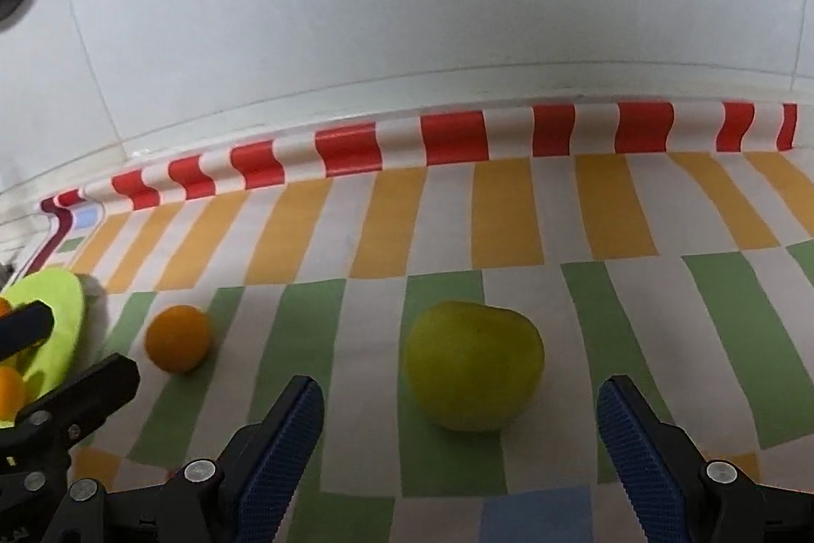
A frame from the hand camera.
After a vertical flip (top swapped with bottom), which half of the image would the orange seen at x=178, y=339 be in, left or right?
left
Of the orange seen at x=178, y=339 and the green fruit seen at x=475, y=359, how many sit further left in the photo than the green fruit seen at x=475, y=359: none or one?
one
